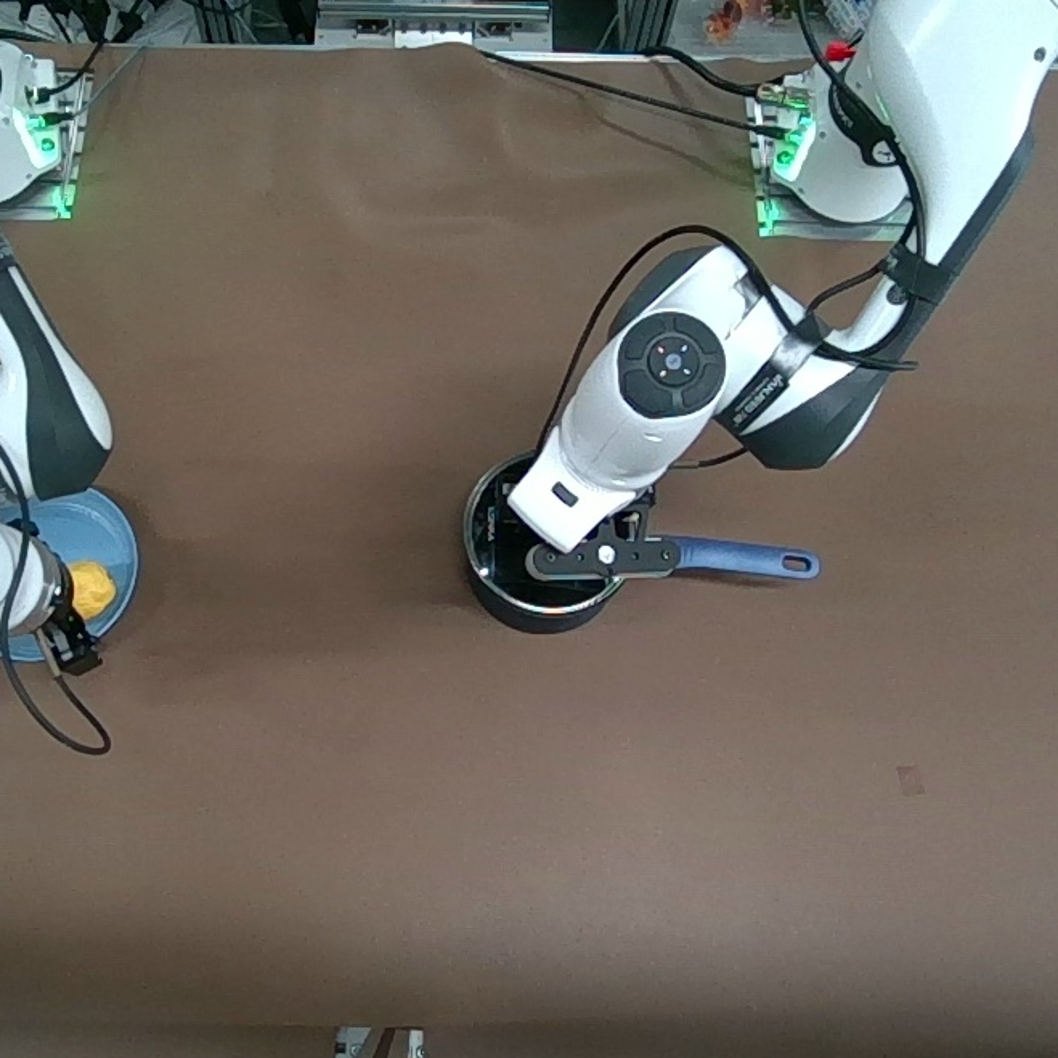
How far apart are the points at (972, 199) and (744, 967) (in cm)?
69.0
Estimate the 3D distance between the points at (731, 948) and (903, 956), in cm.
16.1
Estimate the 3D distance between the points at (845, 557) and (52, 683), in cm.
84.1
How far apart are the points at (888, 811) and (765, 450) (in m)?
0.490
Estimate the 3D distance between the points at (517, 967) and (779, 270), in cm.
83.5
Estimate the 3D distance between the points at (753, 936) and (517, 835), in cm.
24.1
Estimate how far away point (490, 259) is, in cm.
122.8
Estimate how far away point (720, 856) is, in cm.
101.7
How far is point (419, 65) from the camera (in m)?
1.310
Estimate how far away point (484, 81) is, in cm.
128.6
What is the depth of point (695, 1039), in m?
0.967
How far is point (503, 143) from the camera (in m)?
1.262
